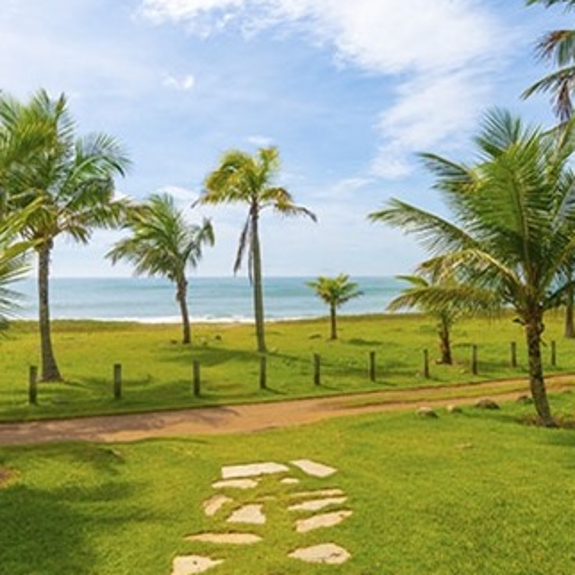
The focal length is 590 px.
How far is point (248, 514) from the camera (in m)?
5.270
